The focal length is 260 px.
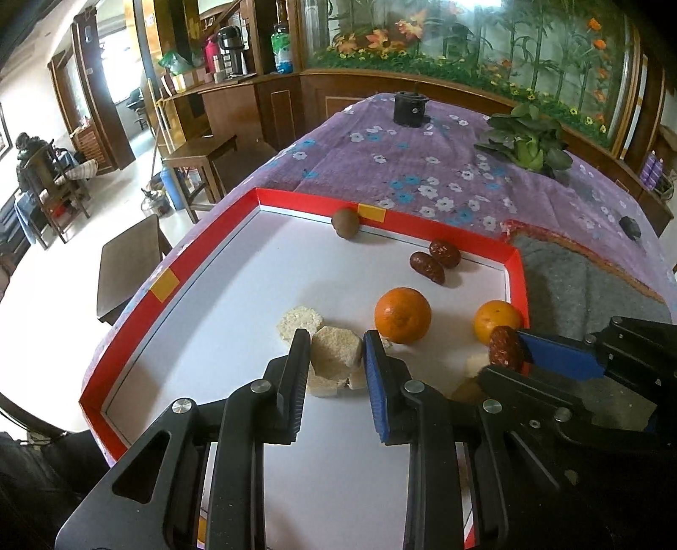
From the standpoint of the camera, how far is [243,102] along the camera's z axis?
3.677ft

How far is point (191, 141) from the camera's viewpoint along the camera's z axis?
1.226 m

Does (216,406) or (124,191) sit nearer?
(216,406)

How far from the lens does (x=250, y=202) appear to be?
248 millimetres

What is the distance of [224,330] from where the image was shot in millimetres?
170

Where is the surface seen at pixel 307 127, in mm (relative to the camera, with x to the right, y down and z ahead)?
(-163, -857, 1329)

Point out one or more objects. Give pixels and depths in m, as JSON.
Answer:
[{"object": "tan hexagonal cake", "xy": [337, 353], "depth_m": 0.110}, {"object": "black cylinder", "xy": [408, 108], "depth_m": 0.389}, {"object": "leafy green plant", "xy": [529, 142], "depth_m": 0.290}, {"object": "purple flowered cloth", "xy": [423, 169], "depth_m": 0.312}, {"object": "round puffed cake", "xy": [297, 322], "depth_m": 0.154}, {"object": "red-rimmed tray", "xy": [169, 277], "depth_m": 0.178}]

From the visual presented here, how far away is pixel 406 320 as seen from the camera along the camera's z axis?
0.456 feet

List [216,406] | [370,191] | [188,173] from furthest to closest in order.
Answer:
[188,173] > [370,191] > [216,406]

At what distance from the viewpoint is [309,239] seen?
0.746 ft

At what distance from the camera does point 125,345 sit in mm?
143

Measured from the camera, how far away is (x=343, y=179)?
0.976 ft

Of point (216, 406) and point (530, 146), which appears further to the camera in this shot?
point (530, 146)

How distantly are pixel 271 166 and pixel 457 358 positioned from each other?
297mm

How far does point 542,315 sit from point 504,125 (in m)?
0.320

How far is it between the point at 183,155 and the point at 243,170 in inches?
14.01

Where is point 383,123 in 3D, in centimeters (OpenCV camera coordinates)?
(9.0, -28.7, 42.3)

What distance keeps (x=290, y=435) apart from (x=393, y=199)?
255 mm
